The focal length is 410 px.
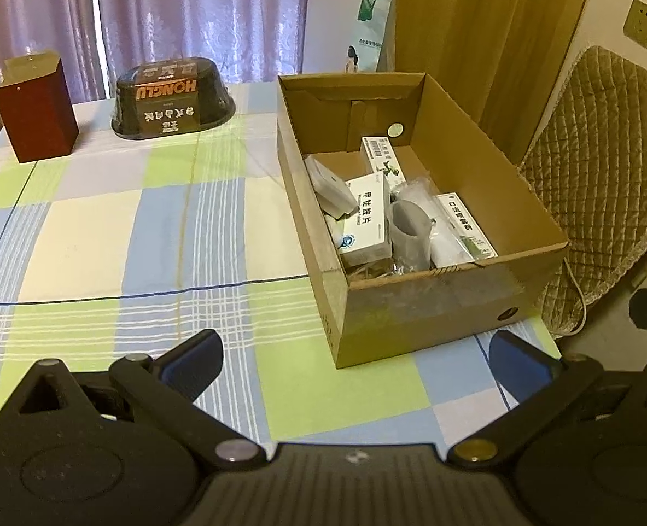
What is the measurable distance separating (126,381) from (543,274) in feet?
1.152

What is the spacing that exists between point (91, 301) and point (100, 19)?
133.0cm

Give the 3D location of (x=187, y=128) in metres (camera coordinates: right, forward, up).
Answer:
(-0.216, 0.590, 0.207)

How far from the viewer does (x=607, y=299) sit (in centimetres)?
78.3

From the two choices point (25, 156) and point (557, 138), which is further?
point (557, 138)

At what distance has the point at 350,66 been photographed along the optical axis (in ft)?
1.961

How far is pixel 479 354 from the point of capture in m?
0.384

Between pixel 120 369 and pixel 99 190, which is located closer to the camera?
pixel 120 369

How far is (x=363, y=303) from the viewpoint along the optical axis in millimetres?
292

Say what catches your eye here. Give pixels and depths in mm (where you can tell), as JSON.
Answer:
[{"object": "open cardboard box", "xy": [476, 307], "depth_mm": 346}, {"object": "clear plastic cup", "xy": [411, 230]}, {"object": "dark red box", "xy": [36, 107], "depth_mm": 464}]

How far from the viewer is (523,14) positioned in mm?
679

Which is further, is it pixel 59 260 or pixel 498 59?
pixel 498 59

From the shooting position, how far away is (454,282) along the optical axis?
30.1 centimetres

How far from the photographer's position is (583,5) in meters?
0.658

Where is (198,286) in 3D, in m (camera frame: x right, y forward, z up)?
(-0.133, 0.421, -0.026)

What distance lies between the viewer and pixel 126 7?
1.169m

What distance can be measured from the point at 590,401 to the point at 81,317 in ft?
1.453

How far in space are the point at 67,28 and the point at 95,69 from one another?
0.221 metres
